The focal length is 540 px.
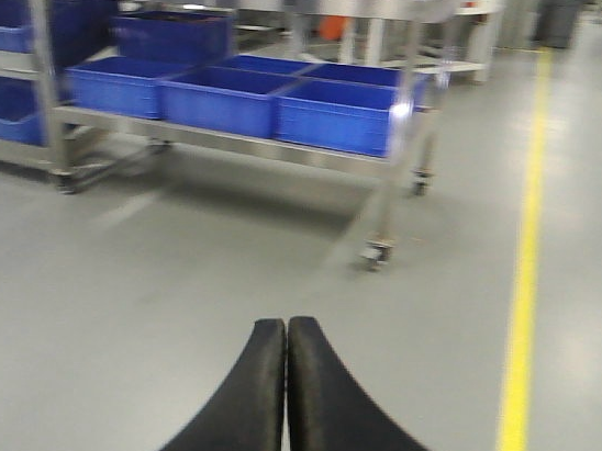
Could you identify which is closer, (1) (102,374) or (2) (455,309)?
(1) (102,374)

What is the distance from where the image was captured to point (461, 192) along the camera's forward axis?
8.711 feet

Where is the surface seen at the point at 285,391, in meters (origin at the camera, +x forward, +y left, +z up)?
(0.098, 0.003, -0.030)

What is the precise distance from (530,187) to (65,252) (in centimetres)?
215.6

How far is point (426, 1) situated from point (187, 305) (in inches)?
45.74

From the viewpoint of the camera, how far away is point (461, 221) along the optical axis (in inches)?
93.45

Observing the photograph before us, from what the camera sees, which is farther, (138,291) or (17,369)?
(138,291)

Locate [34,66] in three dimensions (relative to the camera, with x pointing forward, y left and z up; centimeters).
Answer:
(223.3, 110.1, 66.0)

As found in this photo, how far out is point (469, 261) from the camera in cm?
206.1

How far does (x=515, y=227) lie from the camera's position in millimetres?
2331

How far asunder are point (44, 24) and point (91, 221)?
806 millimetres

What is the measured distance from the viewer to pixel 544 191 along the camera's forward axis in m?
2.70

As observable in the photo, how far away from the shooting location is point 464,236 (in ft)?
7.35

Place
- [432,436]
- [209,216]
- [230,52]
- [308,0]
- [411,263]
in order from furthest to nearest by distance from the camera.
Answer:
[230,52] > [209,216] > [411,263] > [308,0] > [432,436]

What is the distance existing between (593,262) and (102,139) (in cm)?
228.9

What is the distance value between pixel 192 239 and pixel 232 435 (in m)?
2.09

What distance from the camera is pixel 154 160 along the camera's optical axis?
2856mm

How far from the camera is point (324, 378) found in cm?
9.0

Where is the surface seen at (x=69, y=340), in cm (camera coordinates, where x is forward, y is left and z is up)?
(155.4, 66.3, -33.1)

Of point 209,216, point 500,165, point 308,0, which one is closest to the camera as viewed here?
point 308,0

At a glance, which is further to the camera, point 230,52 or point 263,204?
point 230,52

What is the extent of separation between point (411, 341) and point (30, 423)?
40.57 inches

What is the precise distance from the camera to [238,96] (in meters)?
1.99
